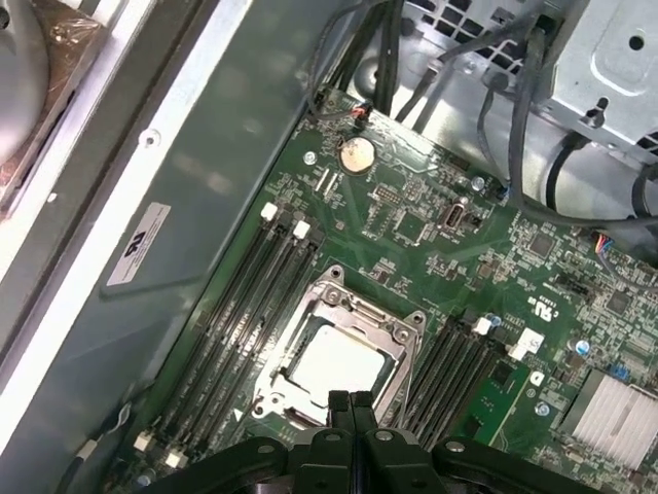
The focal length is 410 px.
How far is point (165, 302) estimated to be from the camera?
0.192m

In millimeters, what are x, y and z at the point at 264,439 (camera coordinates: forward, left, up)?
(111, 17, -51)

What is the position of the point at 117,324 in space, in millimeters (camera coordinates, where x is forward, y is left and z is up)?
(152, 78, -27)

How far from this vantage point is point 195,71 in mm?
93

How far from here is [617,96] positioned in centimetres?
16.1

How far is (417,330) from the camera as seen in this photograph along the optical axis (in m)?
0.241

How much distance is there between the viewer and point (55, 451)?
162mm

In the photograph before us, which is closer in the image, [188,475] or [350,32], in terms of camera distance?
[188,475]

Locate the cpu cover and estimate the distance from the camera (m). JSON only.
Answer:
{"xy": [376, 310], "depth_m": 0.238}

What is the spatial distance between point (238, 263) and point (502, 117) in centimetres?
18.8

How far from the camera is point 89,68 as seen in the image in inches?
10.40

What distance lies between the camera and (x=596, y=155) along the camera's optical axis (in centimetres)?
25.6

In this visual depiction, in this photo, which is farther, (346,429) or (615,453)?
(615,453)

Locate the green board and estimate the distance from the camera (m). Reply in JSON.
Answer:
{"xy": [411, 221], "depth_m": 0.242}

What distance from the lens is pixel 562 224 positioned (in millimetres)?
235

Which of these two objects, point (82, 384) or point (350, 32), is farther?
point (350, 32)

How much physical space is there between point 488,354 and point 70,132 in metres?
0.298

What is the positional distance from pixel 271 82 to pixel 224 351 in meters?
0.153

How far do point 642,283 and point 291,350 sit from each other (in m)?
0.214
